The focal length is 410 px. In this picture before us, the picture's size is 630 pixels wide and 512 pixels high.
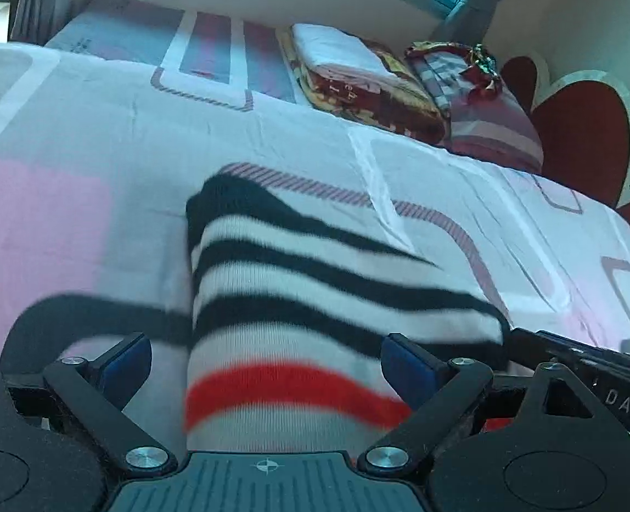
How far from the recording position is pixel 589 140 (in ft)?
4.58

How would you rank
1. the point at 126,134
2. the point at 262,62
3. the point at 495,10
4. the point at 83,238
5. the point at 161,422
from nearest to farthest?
the point at 161,422, the point at 83,238, the point at 126,134, the point at 262,62, the point at 495,10

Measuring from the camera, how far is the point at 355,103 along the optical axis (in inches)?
45.10

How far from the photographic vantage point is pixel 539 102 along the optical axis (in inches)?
64.79

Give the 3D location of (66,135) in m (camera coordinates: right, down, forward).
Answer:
(-0.187, -0.091, 0.259)

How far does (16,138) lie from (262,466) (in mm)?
296

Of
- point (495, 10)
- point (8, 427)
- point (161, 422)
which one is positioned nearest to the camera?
point (8, 427)

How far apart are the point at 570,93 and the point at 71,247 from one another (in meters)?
1.96

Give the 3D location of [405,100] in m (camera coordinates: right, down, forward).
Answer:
(0.295, -0.490, 1.214)

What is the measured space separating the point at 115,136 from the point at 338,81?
95.4 centimetres

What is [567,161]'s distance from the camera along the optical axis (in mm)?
1492

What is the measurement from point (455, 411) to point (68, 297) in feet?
0.62

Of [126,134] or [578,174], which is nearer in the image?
[126,134]

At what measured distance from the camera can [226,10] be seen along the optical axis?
1.45 meters

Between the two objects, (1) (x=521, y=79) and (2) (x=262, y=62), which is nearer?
(2) (x=262, y=62)

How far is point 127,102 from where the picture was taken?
1.028 feet

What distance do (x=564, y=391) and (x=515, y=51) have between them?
2.27 metres

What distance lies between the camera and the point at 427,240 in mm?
324

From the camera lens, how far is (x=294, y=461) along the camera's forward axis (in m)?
0.07

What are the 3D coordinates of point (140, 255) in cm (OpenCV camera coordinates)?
(-10.1, 0.0, 22.1)

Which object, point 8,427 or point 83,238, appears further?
point 83,238

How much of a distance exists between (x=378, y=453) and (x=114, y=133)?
30.1 cm

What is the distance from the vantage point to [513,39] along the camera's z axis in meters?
1.74
